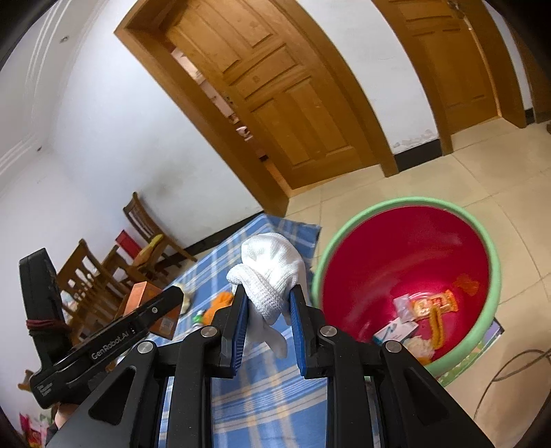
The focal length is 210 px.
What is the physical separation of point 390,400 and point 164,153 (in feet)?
5.687

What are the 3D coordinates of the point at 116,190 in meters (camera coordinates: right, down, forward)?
(-1.584, -0.461, 1.730)

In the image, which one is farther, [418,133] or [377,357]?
[418,133]

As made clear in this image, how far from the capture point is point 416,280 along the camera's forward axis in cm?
35.3

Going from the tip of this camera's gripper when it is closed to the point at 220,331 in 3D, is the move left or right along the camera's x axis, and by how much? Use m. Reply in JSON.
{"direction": "left", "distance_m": 0.022}

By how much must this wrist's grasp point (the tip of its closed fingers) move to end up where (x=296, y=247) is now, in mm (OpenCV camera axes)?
(60, -9, 371)

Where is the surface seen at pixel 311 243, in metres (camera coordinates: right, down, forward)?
(0.103, 0.019, 0.534)

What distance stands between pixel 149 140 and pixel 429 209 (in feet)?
5.708

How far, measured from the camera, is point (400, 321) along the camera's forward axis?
0.340m

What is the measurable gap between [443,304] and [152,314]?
464 mm

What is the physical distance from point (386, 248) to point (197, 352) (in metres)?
0.336

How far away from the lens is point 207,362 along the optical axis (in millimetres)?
65

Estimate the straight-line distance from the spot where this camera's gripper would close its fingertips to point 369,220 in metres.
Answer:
0.231

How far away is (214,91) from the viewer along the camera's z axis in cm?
136.5

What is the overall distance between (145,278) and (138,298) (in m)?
1.474

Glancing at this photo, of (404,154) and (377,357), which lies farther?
(404,154)

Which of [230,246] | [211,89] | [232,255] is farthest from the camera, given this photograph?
[211,89]

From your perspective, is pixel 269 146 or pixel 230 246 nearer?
pixel 230 246

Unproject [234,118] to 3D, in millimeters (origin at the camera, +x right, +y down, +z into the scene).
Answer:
(-304, -979, 1570)

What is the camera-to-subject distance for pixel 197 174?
1485mm

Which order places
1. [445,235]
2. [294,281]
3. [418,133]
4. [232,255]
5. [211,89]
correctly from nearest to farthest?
[294,281], [445,235], [232,255], [418,133], [211,89]

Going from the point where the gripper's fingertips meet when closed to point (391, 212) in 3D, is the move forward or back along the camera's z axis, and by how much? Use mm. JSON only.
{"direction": "forward", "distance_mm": 150}

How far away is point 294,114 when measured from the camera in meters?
1.314

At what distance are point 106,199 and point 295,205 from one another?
6.696ft

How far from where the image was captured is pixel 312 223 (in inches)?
53.07

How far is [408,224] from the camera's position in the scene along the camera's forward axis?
0.275 meters

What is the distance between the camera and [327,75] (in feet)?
3.270
